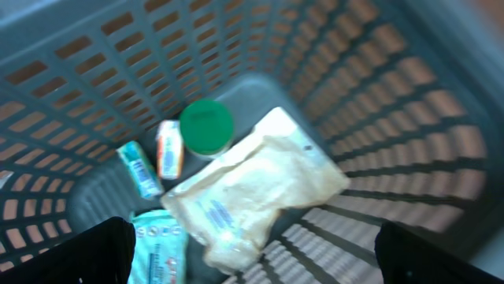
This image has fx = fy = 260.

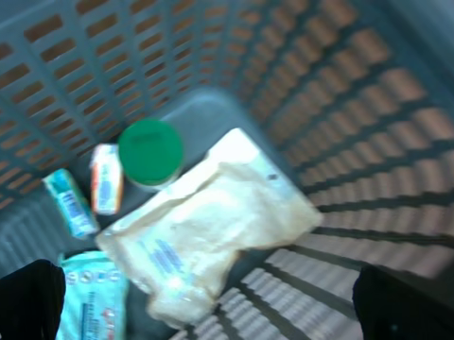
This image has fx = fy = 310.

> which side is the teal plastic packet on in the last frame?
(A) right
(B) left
B
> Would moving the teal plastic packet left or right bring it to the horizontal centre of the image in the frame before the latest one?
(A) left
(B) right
B
